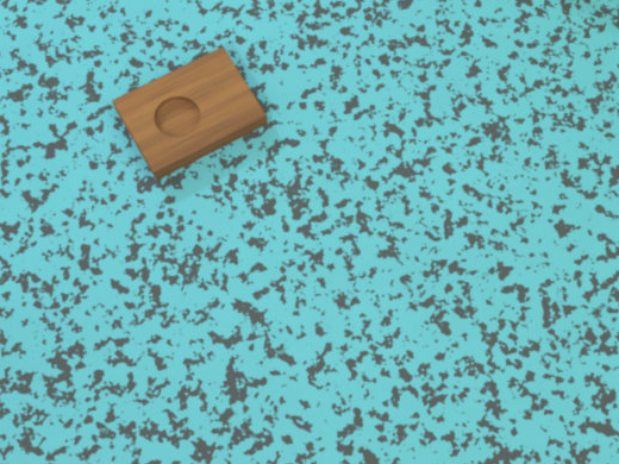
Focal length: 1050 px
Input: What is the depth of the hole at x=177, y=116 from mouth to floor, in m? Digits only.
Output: 0.004
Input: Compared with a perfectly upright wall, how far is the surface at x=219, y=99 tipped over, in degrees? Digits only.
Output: 90
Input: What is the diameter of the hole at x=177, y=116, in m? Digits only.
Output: 0.024
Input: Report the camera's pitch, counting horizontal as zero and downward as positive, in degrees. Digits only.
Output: 70
